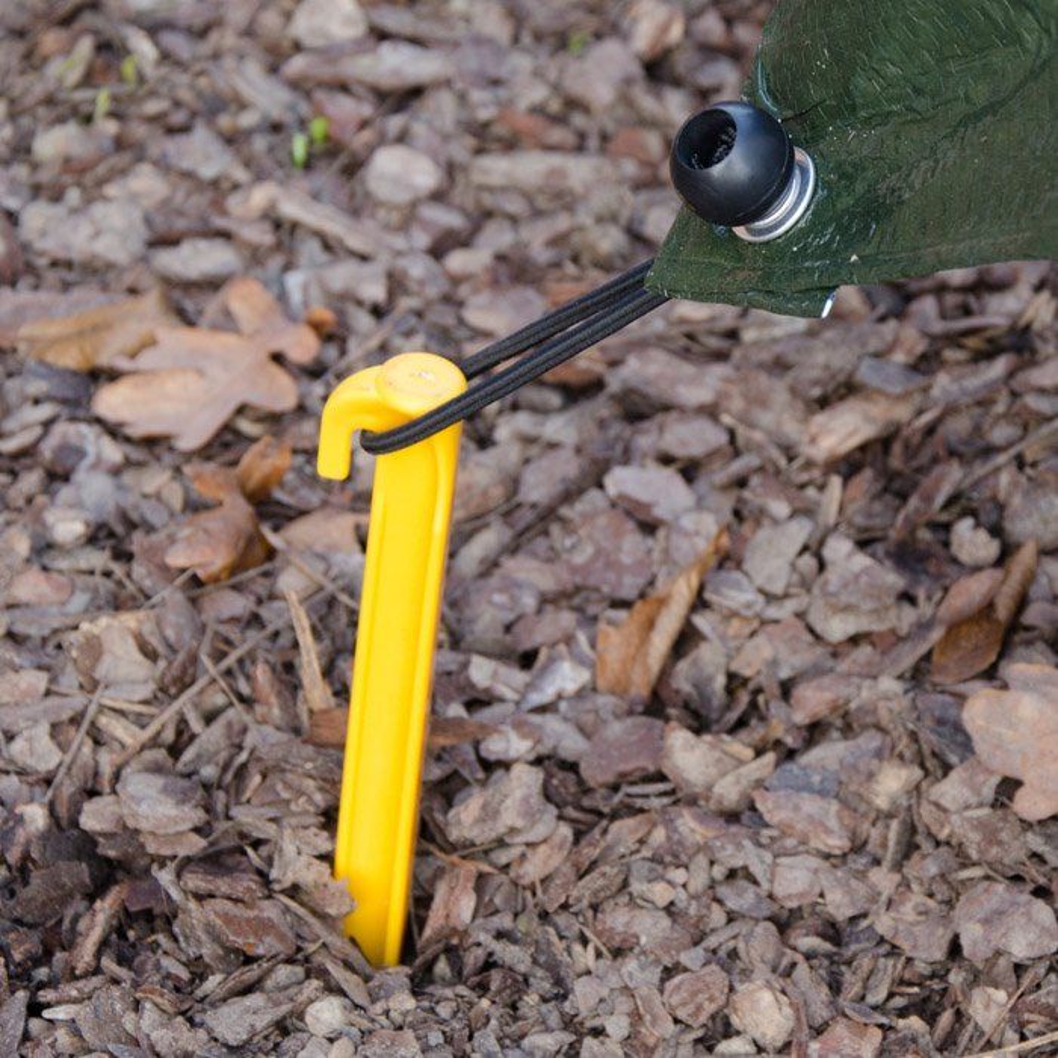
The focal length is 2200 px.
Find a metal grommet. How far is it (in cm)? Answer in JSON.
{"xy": [785, 204], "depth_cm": 47.6}
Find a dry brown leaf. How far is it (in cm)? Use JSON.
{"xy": [210, 374], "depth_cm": 70.3}
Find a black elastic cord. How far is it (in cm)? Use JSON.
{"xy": [520, 369], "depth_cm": 51.4}
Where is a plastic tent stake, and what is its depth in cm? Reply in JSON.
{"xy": [390, 634], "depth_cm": 55.4}
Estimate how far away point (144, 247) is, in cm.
75.2
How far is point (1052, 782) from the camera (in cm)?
56.4
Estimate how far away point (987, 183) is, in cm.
46.0
